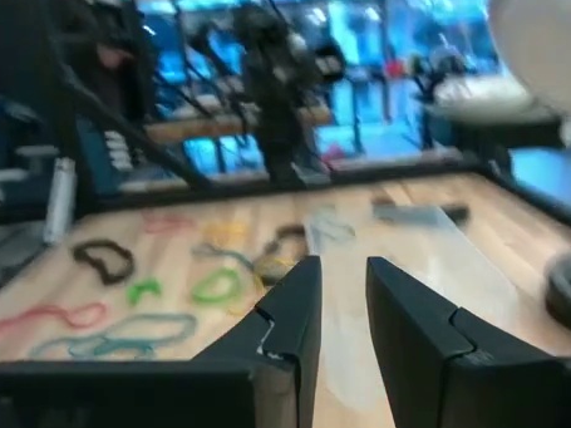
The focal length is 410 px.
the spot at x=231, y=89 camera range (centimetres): 56
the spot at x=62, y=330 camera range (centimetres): 43
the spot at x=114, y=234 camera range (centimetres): 67
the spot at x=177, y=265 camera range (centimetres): 54
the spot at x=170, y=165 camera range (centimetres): 75
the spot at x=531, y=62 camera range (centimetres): 26
